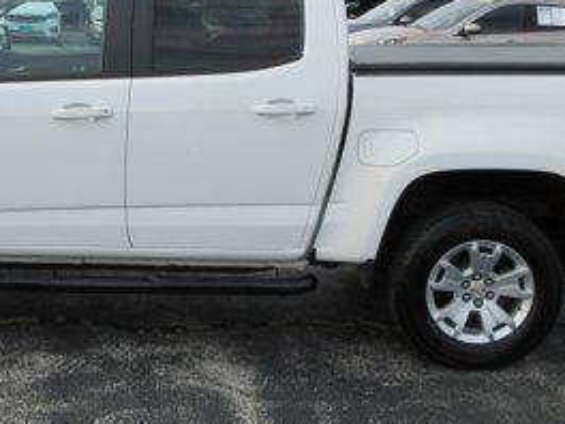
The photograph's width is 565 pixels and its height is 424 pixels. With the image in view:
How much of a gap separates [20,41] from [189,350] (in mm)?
1714

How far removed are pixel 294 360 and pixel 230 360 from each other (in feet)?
1.04

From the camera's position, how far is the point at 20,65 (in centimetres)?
465

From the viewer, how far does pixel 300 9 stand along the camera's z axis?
15.8 feet

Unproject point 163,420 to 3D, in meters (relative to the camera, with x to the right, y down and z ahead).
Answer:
(-0.50, 0.87, 4.30)

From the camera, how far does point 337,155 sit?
4.77m

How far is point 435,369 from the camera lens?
5.09 m

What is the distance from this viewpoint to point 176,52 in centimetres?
469

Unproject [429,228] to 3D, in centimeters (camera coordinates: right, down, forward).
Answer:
(68, 7, 491)

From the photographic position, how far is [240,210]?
4.79 meters

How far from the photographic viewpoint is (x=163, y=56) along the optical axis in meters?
4.68

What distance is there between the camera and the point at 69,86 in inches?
181

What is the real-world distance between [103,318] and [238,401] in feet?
4.00

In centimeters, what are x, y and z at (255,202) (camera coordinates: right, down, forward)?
(-13, -5, 478)

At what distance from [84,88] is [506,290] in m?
2.20

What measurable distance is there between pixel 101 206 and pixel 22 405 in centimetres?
98

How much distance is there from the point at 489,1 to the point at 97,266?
38.9 ft

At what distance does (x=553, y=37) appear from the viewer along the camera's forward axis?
49.6 ft
